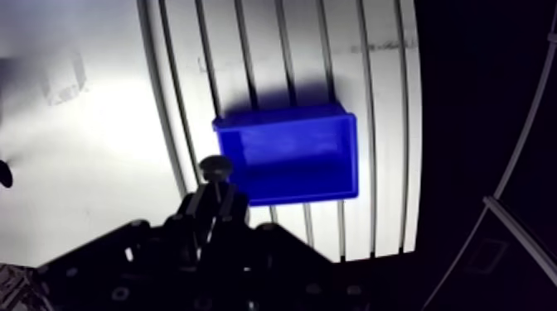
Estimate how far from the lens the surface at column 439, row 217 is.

About 154.1 centimetres.

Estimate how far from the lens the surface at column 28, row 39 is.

About 36.1 centimetres.

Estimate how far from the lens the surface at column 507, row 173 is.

About 138.5 centimetres.

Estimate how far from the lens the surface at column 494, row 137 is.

About 133.1 centimetres.

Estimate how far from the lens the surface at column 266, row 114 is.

About 38.2 centimetres.

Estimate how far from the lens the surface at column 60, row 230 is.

About 50.1 centimetres.

